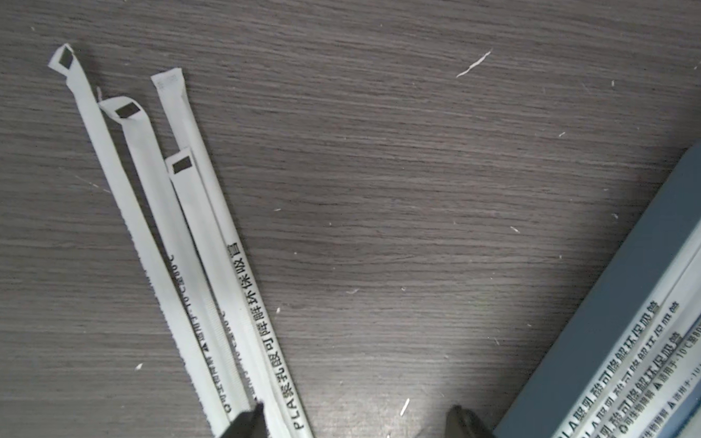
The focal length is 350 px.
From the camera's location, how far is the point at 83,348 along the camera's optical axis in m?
0.157

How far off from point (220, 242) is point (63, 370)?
0.088m

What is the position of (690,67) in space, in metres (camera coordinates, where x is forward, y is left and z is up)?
(0.211, -0.198, 0.082)

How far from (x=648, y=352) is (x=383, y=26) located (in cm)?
21.1

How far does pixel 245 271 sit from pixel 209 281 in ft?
0.062

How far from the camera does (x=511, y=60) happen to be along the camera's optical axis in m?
0.195

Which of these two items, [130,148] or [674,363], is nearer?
[130,148]

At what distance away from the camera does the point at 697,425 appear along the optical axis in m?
0.188

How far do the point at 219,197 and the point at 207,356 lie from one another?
70 millimetres

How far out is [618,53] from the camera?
0.205 meters

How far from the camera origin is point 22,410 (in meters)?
0.152

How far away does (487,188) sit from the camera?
0.189 meters

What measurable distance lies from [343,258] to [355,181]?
37mm

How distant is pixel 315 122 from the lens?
178mm

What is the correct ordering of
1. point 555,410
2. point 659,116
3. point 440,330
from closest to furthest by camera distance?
point 555,410
point 440,330
point 659,116

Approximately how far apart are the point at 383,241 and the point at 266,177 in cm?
6.5

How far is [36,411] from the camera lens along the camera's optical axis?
0.502 feet

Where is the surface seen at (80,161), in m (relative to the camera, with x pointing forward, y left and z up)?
(0.162, 0.124, 0.024)

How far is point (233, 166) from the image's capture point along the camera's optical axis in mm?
171

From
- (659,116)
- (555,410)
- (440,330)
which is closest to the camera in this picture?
(555,410)

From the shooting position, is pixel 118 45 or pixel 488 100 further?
pixel 488 100

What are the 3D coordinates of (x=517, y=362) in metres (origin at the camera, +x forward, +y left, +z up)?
(0.186, -0.089, -0.072)

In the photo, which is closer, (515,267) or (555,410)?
(555,410)
